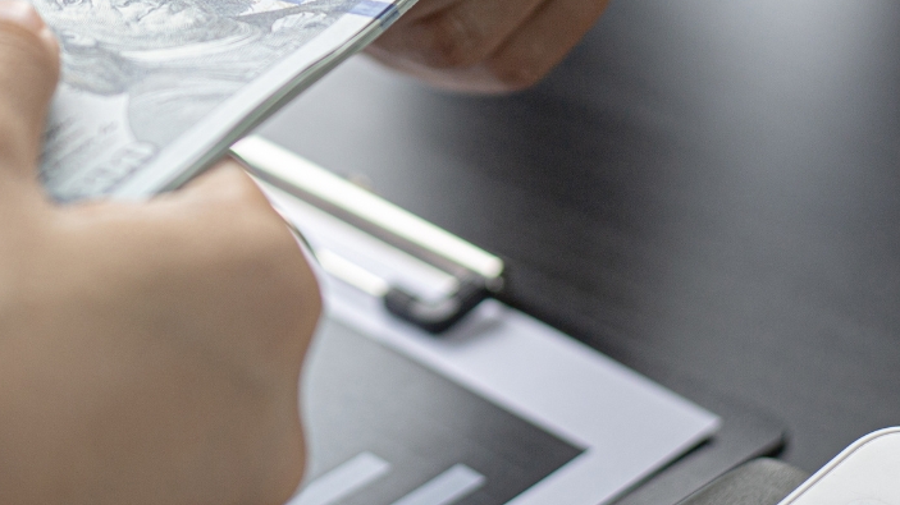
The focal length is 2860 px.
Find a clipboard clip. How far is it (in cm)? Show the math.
Pixel: (374, 239)
Edges: (232, 151), (478, 303)
Size in pixels = sqrt((478 - 232)^2 + (303 - 151)^2) = 289 px
Physical size ≈ 6.0 cm
Depth = focal length * physical size / size in pixels = 2860 * 6.0 / 289 = 59.4 cm
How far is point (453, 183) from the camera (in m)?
0.62
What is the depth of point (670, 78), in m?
0.67
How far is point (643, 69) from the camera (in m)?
0.68
